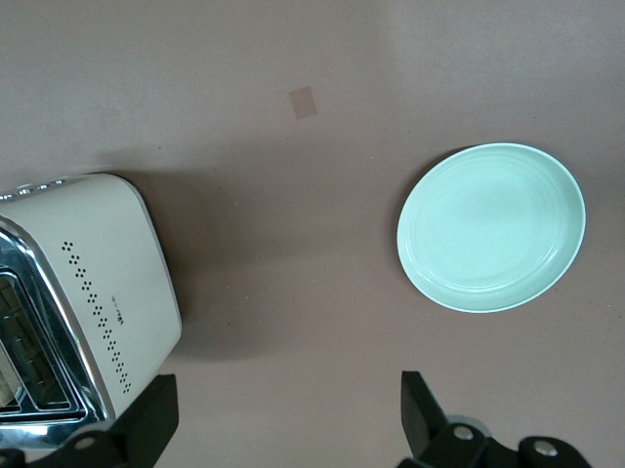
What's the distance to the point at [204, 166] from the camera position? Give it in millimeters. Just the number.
442
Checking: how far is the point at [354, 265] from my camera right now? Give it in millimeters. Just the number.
469
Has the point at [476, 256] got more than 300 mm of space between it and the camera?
yep
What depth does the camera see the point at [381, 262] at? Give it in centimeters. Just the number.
46.4
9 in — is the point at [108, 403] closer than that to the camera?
nope
